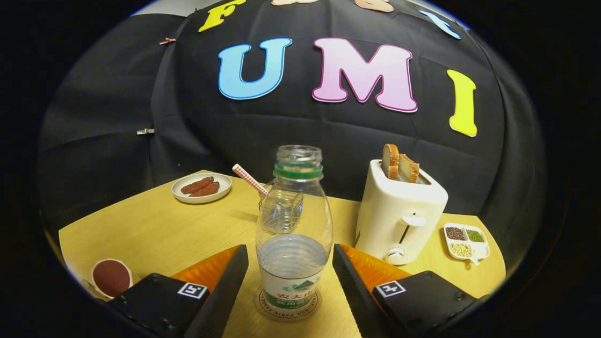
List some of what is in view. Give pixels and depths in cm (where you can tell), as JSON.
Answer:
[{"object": "white toaster", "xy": [399, 215], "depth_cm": 20.1}, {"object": "round coaster", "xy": [289, 315]}, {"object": "wooden table", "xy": [158, 229], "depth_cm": 28.1}, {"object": "clear plastic bottle", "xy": [294, 239]}, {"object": "glass cup", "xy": [281, 208]}, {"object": "red-and-white striped straw", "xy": [250, 179]}]

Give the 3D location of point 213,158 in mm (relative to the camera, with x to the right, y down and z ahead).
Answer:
(-392, -57, 729)

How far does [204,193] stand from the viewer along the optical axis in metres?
0.46

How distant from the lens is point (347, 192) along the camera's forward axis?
0.57 metres

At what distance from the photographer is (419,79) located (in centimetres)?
40.9

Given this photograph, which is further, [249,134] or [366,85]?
[249,134]

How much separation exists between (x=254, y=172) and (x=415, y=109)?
0.63 meters

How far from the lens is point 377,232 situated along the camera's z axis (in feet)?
0.73

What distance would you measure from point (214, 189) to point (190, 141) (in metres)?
0.45

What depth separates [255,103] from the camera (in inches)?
22.90

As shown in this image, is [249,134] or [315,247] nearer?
[315,247]

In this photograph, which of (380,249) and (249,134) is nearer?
(380,249)

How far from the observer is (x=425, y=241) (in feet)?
0.67

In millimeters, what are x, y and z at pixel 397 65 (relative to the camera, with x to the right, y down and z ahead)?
(327, -396, 417)

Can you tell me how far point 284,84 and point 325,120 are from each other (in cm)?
20.4

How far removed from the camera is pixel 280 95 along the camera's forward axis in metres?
0.55

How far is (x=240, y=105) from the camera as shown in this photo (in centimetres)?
60.0

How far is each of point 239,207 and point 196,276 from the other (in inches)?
14.71
